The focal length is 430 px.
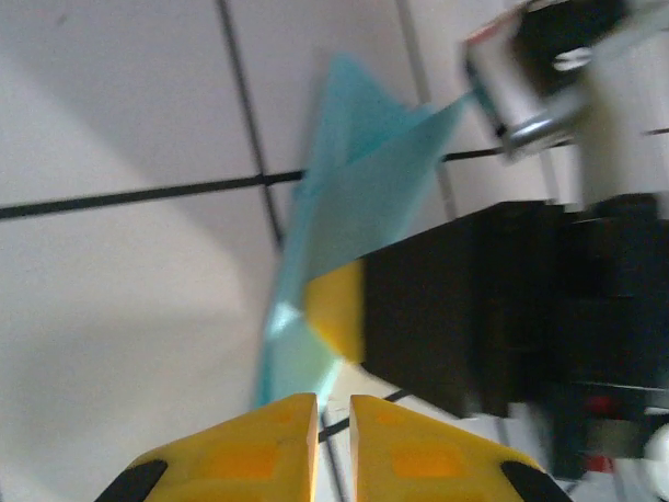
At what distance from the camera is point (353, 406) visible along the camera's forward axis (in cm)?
8.4

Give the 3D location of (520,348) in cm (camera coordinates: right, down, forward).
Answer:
(5.1, 2.7, 11.9)

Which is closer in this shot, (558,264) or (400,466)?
(400,466)

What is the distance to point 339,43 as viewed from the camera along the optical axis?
0.634ft

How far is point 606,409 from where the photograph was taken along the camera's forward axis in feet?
0.321

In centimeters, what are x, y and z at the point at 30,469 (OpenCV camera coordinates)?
(-8.3, 5.9, 11.4)

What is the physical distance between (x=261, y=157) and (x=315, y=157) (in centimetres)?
2.5

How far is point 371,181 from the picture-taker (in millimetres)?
193

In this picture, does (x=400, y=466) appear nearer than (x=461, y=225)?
Yes

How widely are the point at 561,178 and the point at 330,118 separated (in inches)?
7.18

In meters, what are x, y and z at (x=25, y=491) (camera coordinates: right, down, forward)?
(-0.083, 0.065, 0.113)

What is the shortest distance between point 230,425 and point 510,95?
12.1 cm

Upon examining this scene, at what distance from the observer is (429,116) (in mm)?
220

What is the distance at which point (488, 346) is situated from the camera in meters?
0.121

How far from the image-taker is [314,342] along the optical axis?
0.168 metres

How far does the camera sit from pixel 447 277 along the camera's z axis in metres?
0.122

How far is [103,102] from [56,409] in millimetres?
93

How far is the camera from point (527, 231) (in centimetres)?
11.9

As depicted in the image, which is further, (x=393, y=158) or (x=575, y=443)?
(x=393, y=158)

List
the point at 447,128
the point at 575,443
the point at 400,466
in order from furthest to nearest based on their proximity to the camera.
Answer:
the point at 447,128 > the point at 575,443 > the point at 400,466

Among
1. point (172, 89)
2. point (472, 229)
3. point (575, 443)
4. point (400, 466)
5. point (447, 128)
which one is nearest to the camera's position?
point (400, 466)

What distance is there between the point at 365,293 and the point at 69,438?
9.5cm

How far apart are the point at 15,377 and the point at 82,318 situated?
22mm
